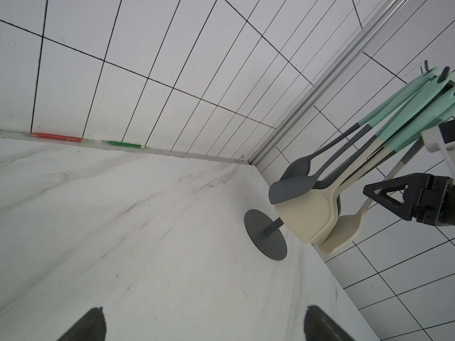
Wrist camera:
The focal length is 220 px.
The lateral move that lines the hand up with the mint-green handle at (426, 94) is thirty-three centimetres to the right.
